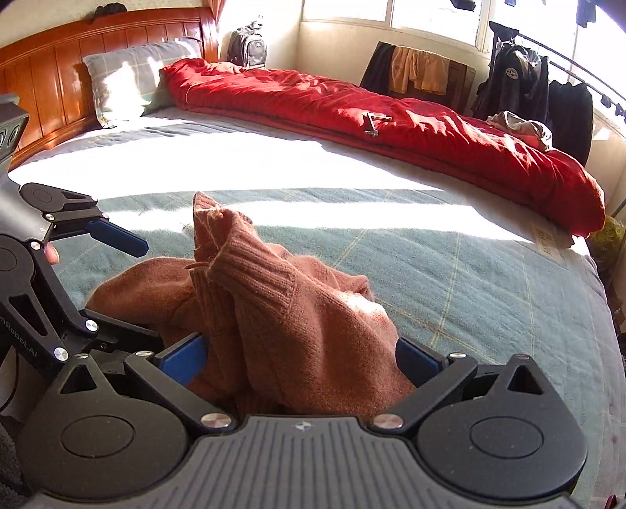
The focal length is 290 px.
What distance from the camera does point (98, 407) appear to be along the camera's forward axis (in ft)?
0.170

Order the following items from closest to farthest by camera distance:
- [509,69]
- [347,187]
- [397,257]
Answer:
1. [397,257]
2. [347,187]
3. [509,69]

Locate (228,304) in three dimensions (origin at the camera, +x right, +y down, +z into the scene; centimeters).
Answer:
(-4.8, 2.3, 18.4)

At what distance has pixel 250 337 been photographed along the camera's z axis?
169 millimetres

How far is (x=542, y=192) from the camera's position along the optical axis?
22.08 inches

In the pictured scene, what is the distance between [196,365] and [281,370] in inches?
2.35

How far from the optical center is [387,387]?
172mm

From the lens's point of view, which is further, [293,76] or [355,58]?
[355,58]

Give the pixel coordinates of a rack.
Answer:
(528, 90)

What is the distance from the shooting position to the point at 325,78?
40.98 inches

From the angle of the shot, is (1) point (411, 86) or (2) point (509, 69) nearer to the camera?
(2) point (509, 69)

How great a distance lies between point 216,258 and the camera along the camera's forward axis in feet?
0.444

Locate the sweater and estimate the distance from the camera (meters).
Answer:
[297,313], 0.154 meters

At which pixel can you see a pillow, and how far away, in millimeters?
(129, 78), 892 millimeters

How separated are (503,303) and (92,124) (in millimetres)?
1519

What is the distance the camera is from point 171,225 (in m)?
0.440

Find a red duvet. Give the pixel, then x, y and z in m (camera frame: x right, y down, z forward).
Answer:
[391, 125], at (0.245, -0.395, 0.708)

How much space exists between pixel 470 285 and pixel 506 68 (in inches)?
52.74

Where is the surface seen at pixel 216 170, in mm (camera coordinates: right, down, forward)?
(-189, -216, 594)

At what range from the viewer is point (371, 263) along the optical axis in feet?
1.310

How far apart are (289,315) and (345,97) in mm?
931
